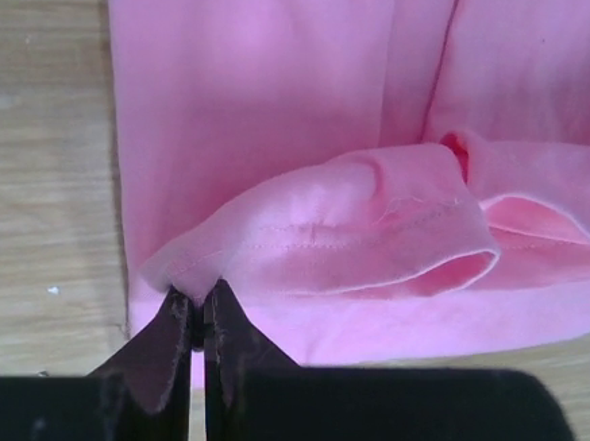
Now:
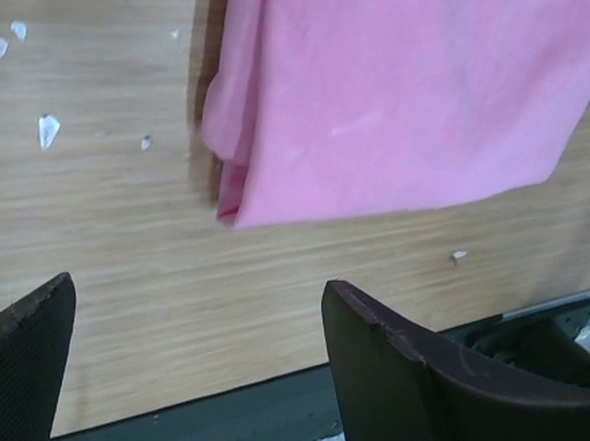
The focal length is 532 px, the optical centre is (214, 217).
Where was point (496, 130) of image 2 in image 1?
hidden
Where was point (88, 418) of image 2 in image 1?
out of view
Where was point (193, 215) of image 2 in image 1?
hidden
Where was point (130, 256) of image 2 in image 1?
out of view
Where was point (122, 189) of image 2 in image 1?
hidden
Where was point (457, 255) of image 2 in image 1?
hidden
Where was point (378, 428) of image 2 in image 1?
on the gripper
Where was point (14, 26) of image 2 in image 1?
out of view
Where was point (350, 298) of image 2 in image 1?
on the gripper
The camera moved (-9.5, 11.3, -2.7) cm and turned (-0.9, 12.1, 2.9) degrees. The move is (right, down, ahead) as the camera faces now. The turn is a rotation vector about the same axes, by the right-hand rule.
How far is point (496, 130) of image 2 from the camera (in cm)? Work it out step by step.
Match in image 1: hidden, so can't triangulate
Depth by eye ≈ 29.5 cm
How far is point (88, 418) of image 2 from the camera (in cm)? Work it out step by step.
Match in image 1: out of view, so can't triangulate
Depth by eye ≈ 35.6 cm
